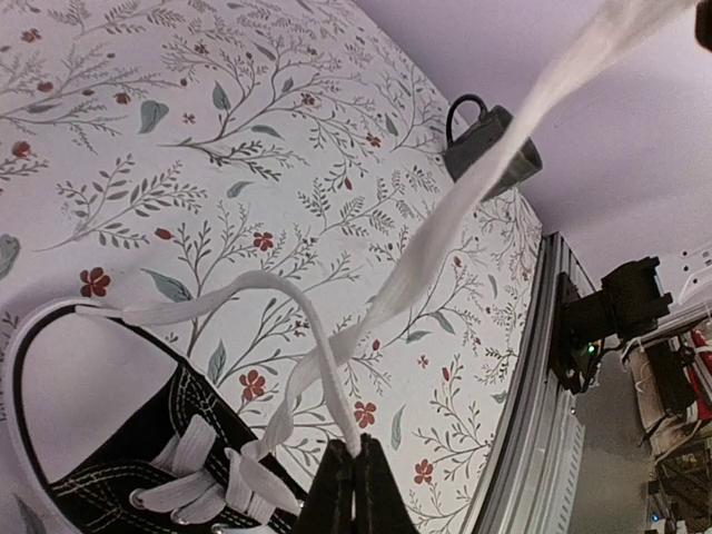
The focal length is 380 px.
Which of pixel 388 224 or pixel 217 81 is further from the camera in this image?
pixel 388 224

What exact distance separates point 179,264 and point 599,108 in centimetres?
60.6

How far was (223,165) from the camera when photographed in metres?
0.232

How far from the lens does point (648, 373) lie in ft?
1.892

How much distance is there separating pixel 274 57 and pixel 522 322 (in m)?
0.374

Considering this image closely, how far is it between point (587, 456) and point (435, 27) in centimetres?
66.4

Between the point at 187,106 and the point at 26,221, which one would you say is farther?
the point at 187,106

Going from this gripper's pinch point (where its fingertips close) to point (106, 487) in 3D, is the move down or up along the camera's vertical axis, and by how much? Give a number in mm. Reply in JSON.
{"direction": "down", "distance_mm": 26}

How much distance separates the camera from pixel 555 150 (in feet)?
1.794

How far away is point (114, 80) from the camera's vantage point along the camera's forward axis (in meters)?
0.202

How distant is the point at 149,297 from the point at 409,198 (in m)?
0.247

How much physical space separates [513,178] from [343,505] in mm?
400

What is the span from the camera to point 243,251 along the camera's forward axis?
216 mm

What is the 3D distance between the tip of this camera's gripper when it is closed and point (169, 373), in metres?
0.076

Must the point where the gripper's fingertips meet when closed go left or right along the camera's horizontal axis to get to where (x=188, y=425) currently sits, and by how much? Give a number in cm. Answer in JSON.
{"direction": "left", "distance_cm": 5.9}

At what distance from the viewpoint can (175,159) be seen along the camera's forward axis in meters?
0.212

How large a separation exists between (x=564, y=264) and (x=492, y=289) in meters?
0.282

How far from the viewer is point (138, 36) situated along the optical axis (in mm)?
229

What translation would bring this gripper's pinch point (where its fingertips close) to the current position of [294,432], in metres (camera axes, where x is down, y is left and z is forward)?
(0.039, 0.031, 0.093)

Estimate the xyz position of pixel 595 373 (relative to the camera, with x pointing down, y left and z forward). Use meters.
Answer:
(0.160, -0.349, 0.453)

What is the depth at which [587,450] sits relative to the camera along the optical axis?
0.374 metres

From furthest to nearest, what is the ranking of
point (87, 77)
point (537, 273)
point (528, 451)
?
1. point (537, 273)
2. point (528, 451)
3. point (87, 77)

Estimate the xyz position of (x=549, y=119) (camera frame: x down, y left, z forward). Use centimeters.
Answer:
(-22.8, -31.4, 52.3)

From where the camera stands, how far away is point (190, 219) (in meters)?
0.202

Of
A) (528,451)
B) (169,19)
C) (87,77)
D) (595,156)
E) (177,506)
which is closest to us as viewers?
(177,506)

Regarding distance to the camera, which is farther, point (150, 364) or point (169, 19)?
point (169, 19)

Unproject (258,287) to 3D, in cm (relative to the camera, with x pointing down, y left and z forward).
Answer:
(1.5, 5.3, 21.0)
